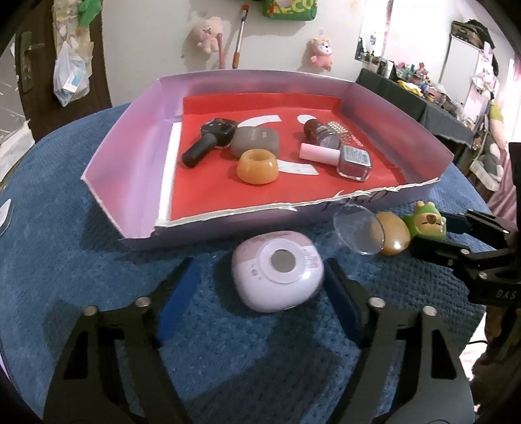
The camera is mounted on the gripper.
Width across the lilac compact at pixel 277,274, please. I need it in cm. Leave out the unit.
5.0
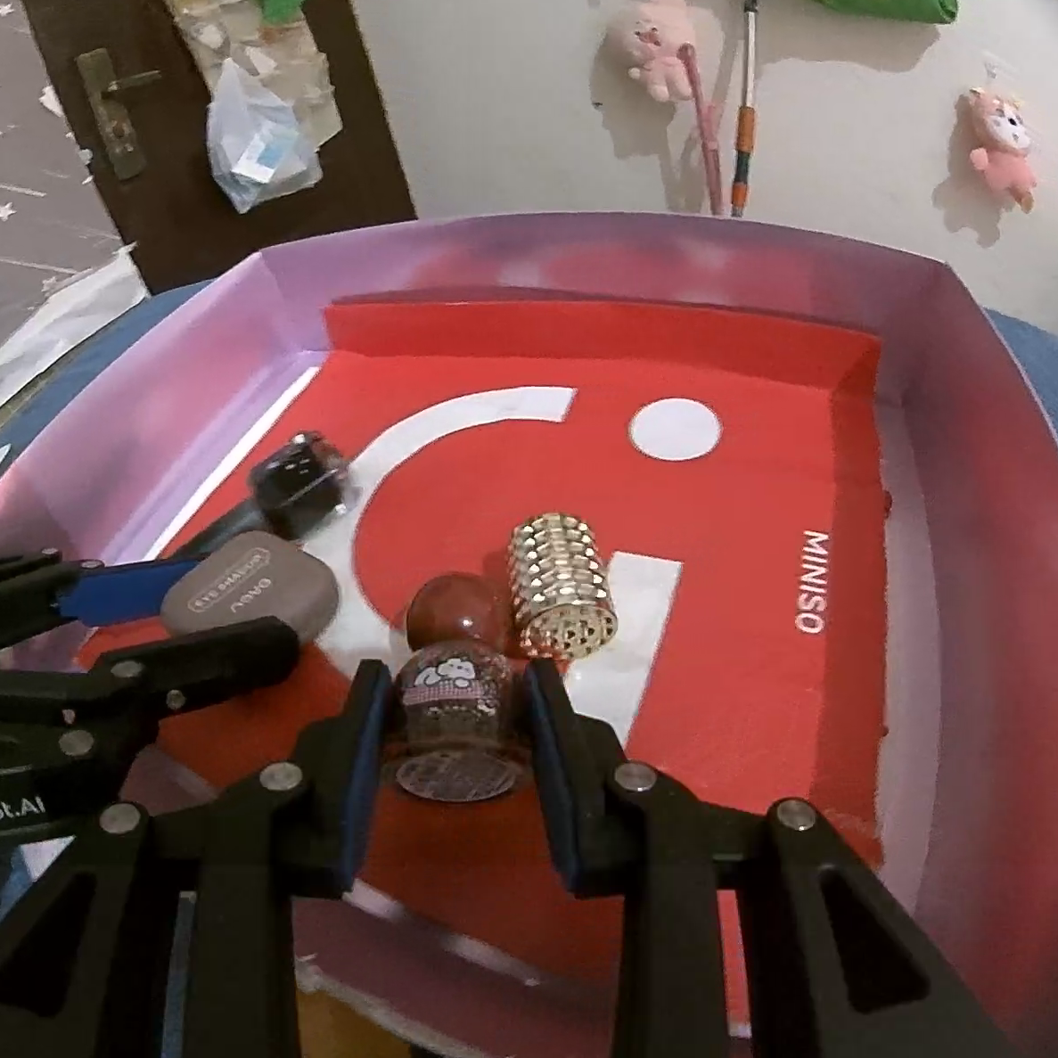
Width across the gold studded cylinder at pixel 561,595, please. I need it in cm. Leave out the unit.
2.4
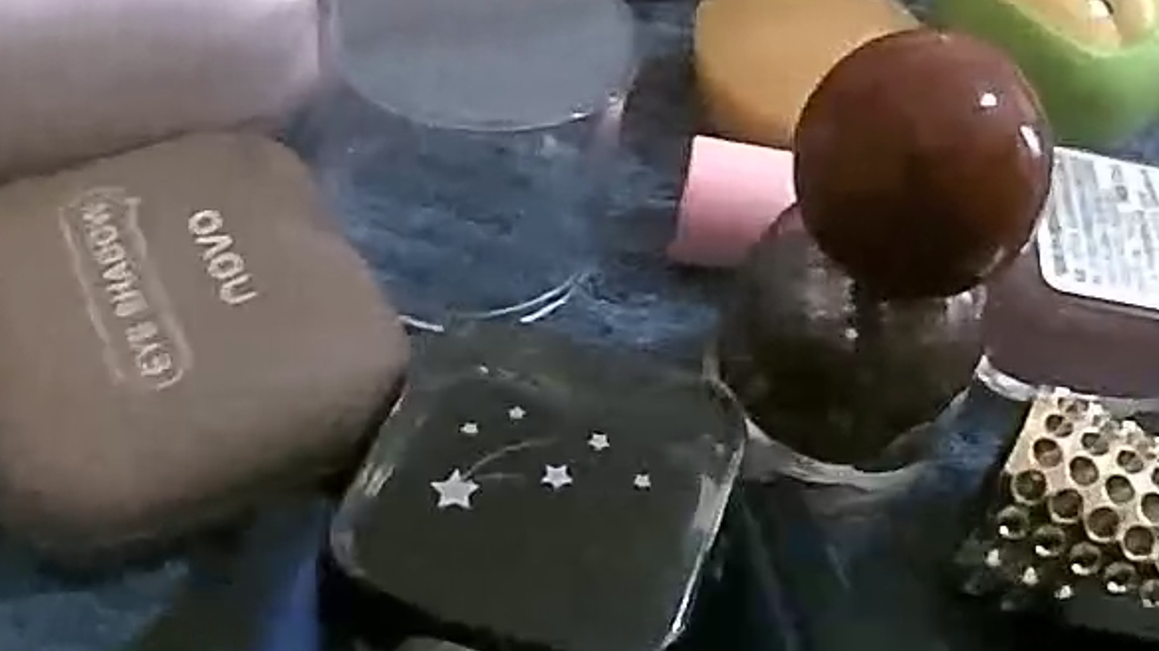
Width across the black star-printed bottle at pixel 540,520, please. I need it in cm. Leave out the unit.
3.4
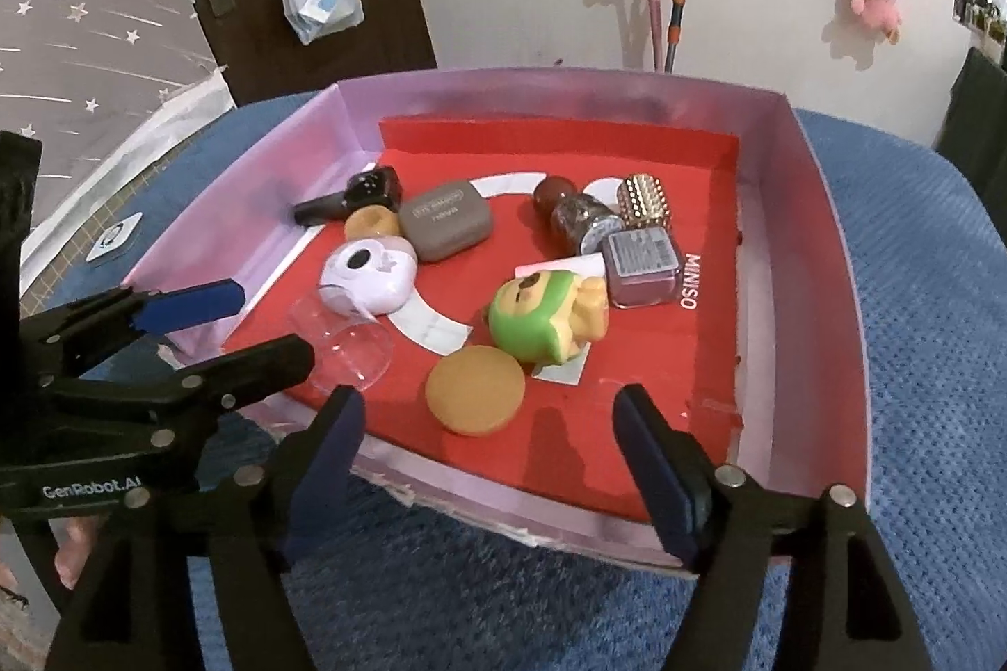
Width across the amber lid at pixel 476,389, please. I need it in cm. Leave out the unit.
3.8
